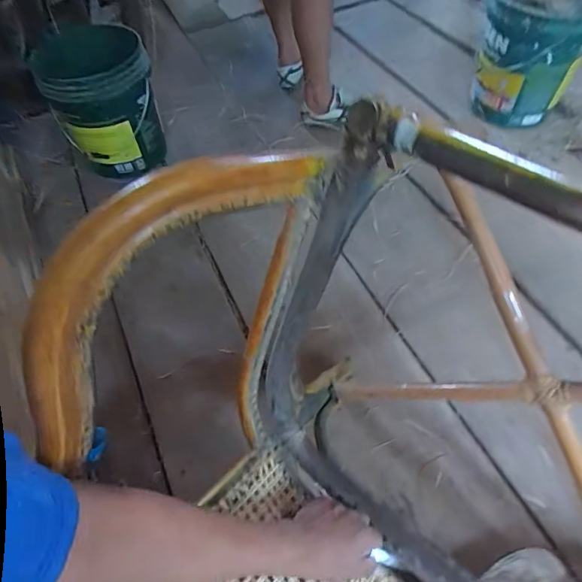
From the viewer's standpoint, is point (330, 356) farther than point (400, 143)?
Yes

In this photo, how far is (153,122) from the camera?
1255 millimetres

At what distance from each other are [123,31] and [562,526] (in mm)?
1542

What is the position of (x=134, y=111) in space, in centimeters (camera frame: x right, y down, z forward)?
(-42.6, -48.9, 119.3)

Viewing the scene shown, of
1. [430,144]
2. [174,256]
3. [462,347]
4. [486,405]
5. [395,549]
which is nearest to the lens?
[430,144]

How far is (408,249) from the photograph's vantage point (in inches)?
44.72

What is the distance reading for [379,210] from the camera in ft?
3.83

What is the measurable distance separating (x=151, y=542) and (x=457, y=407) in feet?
2.41

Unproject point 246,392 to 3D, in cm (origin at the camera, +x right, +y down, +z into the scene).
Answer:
(-5.7, 13.0, 55.6)

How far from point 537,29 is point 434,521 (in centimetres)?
120.7

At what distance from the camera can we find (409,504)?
81.4 cm

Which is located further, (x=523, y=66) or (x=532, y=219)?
(x=523, y=66)

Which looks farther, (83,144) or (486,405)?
(83,144)

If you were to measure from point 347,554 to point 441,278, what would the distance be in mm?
779

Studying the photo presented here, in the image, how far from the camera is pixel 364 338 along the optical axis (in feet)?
3.18

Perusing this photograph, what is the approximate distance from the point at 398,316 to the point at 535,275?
31.7cm

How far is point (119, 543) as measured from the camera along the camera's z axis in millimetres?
329

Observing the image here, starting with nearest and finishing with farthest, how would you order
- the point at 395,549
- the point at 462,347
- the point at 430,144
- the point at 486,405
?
the point at 430,144, the point at 395,549, the point at 486,405, the point at 462,347

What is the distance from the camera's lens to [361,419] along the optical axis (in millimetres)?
894

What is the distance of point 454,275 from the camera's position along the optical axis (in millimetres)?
1097

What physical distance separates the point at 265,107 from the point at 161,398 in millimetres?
1000

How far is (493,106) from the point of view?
138.7cm

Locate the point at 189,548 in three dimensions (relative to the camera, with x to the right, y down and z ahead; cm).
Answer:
(-8.3, 20.9, 35.5)
